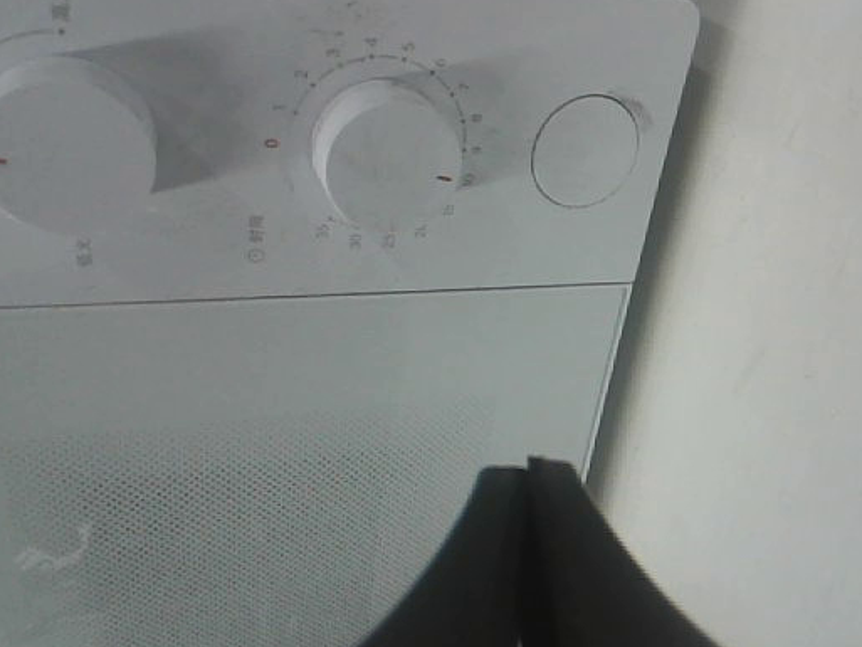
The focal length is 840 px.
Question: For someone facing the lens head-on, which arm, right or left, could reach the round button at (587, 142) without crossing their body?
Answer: Left

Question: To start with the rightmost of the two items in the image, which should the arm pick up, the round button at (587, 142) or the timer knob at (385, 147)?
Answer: The round button

